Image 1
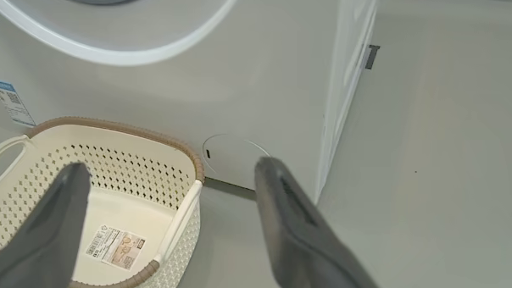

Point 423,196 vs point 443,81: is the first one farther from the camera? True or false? False.
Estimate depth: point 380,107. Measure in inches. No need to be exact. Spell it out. Thirty-one inches.
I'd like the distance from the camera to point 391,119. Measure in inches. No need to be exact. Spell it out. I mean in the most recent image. Thirty inches.
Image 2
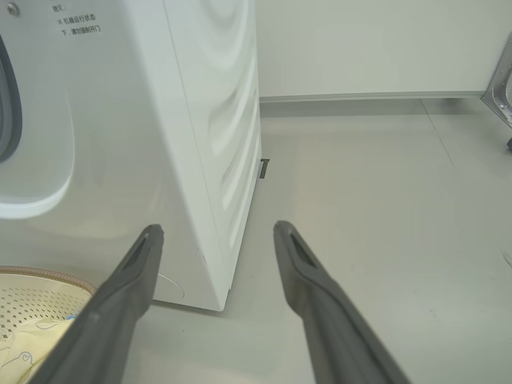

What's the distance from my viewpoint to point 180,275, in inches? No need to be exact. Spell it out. Fifteen inches.
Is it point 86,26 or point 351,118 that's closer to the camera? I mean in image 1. Point 86,26.
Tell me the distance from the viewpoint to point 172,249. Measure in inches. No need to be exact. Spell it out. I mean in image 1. Seventeen inches.
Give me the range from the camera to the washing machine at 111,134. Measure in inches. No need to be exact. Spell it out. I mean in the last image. Nine inches.
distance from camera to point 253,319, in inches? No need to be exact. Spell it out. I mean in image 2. Eighteen inches.
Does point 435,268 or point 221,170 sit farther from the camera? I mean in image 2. Point 435,268.
